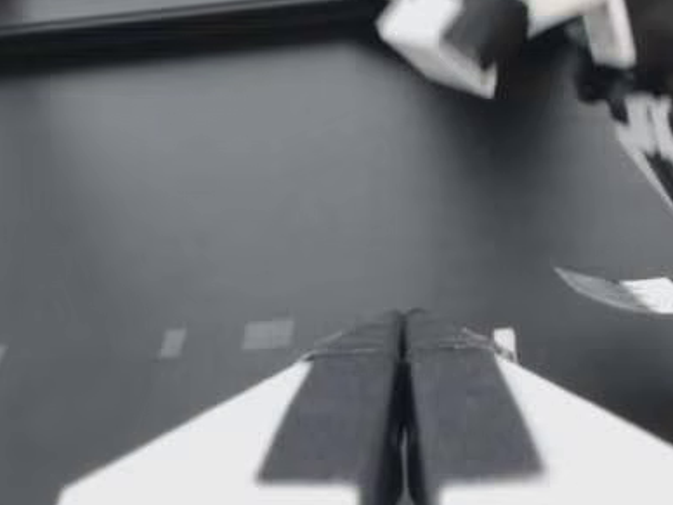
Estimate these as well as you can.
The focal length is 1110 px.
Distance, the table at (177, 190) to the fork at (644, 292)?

Straight line: 27.6 centimetres.

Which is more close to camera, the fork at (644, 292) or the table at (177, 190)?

The fork is closer.

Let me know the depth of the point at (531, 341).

The point at (531, 341) sits about 47.6 centimetres away.

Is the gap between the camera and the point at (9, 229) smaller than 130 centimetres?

yes

